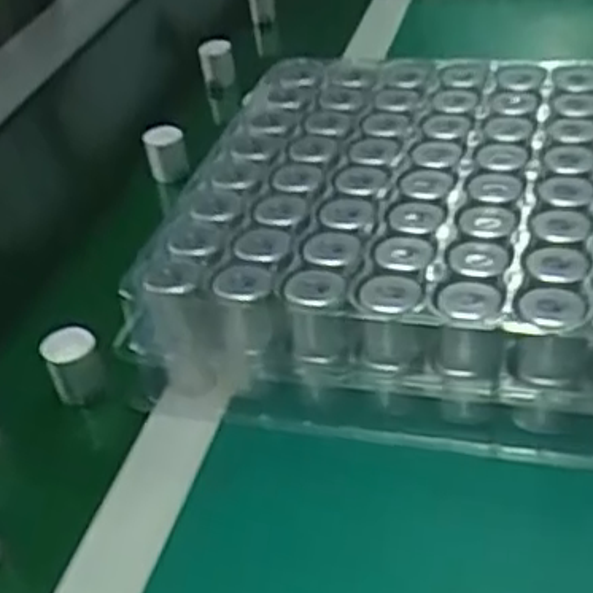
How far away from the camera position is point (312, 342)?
0.495 m

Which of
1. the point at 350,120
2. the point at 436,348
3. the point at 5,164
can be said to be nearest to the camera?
the point at 436,348

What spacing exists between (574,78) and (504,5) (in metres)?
0.443

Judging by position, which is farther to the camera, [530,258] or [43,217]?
[43,217]

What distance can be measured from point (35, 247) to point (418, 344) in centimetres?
139.7

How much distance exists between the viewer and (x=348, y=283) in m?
0.494

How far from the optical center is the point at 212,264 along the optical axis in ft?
1.713

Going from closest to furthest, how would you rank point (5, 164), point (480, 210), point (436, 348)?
1. point (436, 348)
2. point (480, 210)
3. point (5, 164)

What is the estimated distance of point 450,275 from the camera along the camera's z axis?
1.568ft

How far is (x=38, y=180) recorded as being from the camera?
1791 millimetres

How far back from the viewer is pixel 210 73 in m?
0.942

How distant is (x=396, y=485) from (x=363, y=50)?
767 millimetres

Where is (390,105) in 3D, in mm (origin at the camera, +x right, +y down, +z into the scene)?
(65, -133, 658)

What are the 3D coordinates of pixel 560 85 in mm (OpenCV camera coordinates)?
(184, -147, 653)

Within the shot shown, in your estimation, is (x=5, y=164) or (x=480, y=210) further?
(x=5, y=164)

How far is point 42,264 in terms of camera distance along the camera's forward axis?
1.795 m

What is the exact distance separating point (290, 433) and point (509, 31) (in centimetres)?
72.9

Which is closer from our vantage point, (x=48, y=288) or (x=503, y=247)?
(x=503, y=247)

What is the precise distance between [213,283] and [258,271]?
2.8 centimetres

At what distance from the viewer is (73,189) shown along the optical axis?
5.830ft

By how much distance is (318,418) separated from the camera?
51.3 cm

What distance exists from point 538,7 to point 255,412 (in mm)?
721

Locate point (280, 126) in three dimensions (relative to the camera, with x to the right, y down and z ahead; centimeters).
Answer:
(-1.1, -11.8, 65.9)
